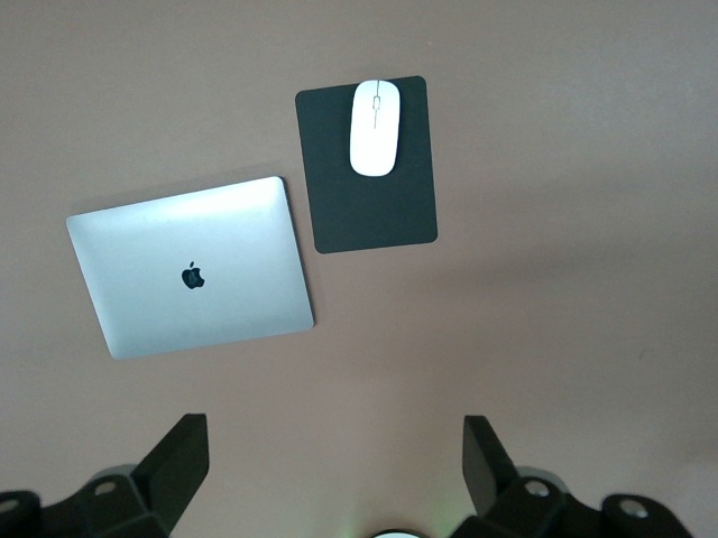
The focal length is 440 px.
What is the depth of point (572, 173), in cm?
55.4
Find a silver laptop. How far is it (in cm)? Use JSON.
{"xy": [195, 269], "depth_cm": 59.1}
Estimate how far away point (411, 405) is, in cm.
63.8
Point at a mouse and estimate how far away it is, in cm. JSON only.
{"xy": [377, 101], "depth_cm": 52.0}
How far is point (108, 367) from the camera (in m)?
0.641
